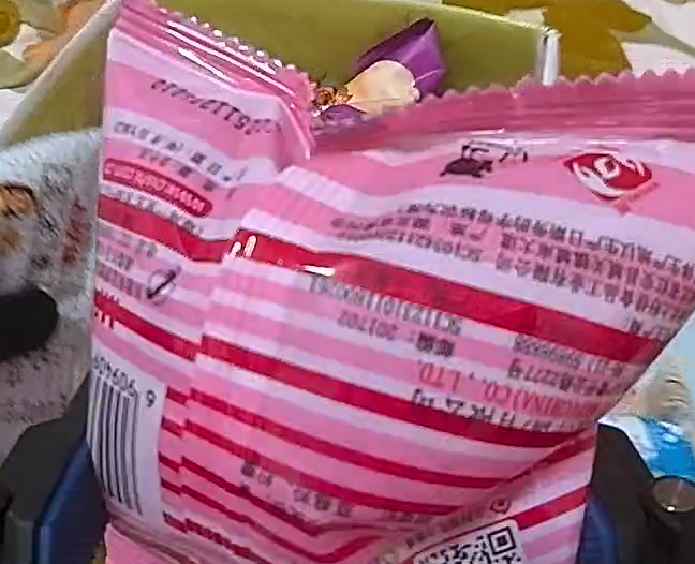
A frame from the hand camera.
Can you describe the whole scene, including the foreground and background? A shiny striped packet in pink, white and red fills most of the view, with dark and blue gripper parts at the lower left and right edges. Behind it is a greenish box with something purple and cream-coloured inside, and a floral-patterned surface shows at the top. Parts of other printed items are visible at the left and right sides.
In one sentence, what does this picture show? A close-up of a sealed, striped pink packet with printed text and a barcode, in front of a greenish box and a floral surface.
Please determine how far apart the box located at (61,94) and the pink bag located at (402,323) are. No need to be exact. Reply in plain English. Straight line: 11 in.
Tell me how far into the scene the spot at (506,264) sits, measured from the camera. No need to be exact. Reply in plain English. 3 in, roughly.
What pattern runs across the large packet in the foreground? It has stripes in pink, white and red.
